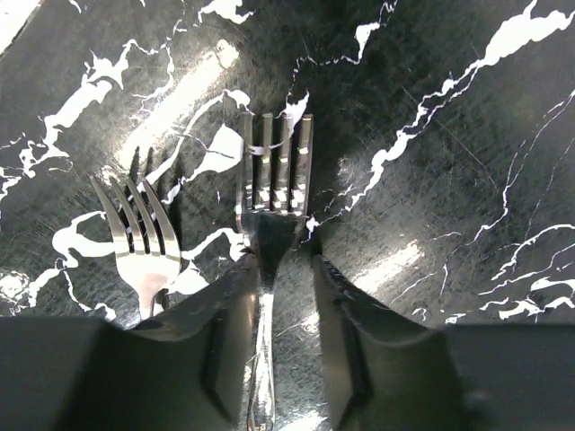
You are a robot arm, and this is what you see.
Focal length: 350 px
Depth-wise, the surface at (x=213, y=77) or the surface at (x=173, y=273): which comes first? Reply in plain English. -> It looks like the surface at (x=213, y=77) is nearer.
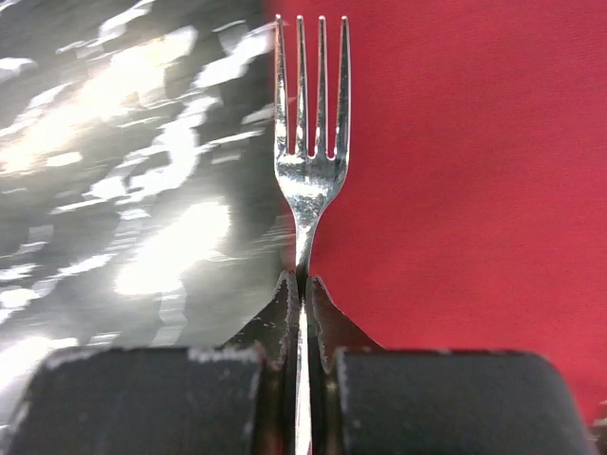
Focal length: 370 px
Depth-wise, the surface at (x=95, y=52) or the surface at (x=125, y=324): which comes first? Reply in plain English. -> It looks like the surface at (x=95, y=52) is nearer.
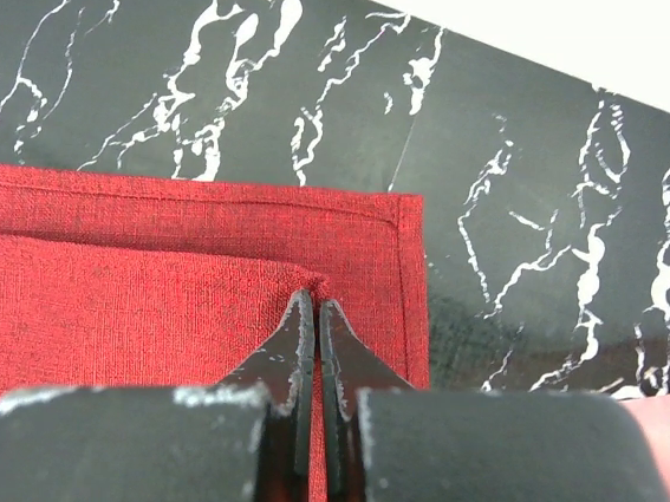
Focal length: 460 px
Depth-wise, the surface at (x=650, y=215) or the surface at (x=36, y=360): which comes first? Reply in plain English. -> It looks like the surface at (x=36, y=360) is nearer.
